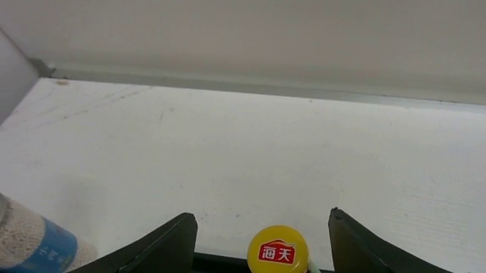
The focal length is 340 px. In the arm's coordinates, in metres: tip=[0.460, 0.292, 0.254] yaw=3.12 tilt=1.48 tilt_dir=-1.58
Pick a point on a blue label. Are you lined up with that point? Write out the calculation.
Blue label: at (34, 253)
Where the gripper would land, going straight down: (274, 249)
Error right in the picture ≈ -0.249 m
Error up in the picture ≈ 0.054 m
Picture right, in the arm's axes = (cos(yaw), sin(yaw)) = (cos(3.12), sin(3.12)) = (-1.000, 0.022)
Picture up, in the arm's axes = (-sin(yaw), cos(yaw)) = (-0.022, -1.000)
Move = error right × picture right + error up × picture up = -0.249 × (-1.000, 0.022) + 0.054 × (-0.022, -1.000) = (0.248, -0.059) m
New position = tip + move = (0.460, 0.292) + (0.248, -0.059) = (0.708, 0.233) m
Distance to move = √(0.248² + (-0.059)²) = 0.255 m
Lined up (within 0.02 m)? 0.255 ≥ 0.02, so no
